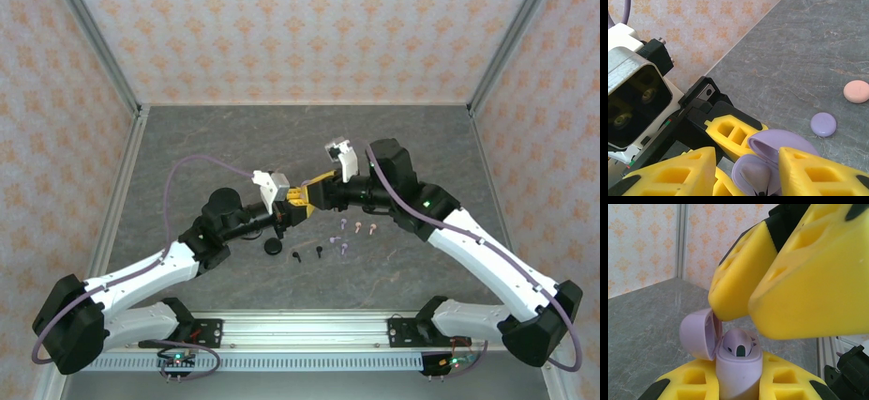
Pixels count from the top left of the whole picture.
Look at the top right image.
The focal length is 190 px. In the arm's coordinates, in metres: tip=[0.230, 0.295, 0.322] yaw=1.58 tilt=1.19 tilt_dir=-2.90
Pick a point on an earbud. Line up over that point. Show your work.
Earbud: at (756, 175)
Where the gripper would land: (761, 163)
Gap right in the picture ≈ -0.002 m
Gap up in the picture ≈ -0.006 m
Picture right, in the arm's axes = (cos(yaw), sin(yaw)) = (cos(1.58), sin(1.58)) = (-0.009, 1.000)
Picture up, in the arm's axes = (-sin(yaw), cos(yaw)) = (-1.000, -0.009)
Move = gap right * picture right + gap up * picture up = -0.002 * (-0.009, 1.000) + (-0.006) * (-1.000, -0.009) = (0.006, -0.002) m
Goal = tip + move = (0.230, 0.295) + (0.006, -0.002) = (0.236, 0.293) m
Distance to move = sqrt(0.006^2 + (-0.002)^2) = 0.006 m
Lined up before the move (within 0.02 m)? 0.006 < 0.02, so yes
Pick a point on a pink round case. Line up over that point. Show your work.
Pink round case: at (857, 91)
Where the gripper would land: (761, 163)
Gap right in the picture ≈ 0.096 m
Gap up in the picture ≈ 0.189 m
Picture right, in the arm's axes = (cos(yaw), sin(yaw)) = (cos(1.58), sin(1.58)) = (-0.009, 1.000)
Picture up, in the arm's axes = (-sin(yaw), cos(yaw)) = (-1.000, -0.009)
Move = gap right * picture right + gap up * picture up = 0.096 * (-0.009, 1.000) + 0.189 * (-1.000, -0.009) = (-0.190, 0.094) m
Goal = tip + move = (0.230, 0.295) + (-0.190, 0.094) = (0.040, 0.389) m
Distance to move = sqrt((-0.190)^2 + 0.094^2) = 0.212 m
Lined up before the move (within 0.02 m)? 0.212 >= 0.02, so no
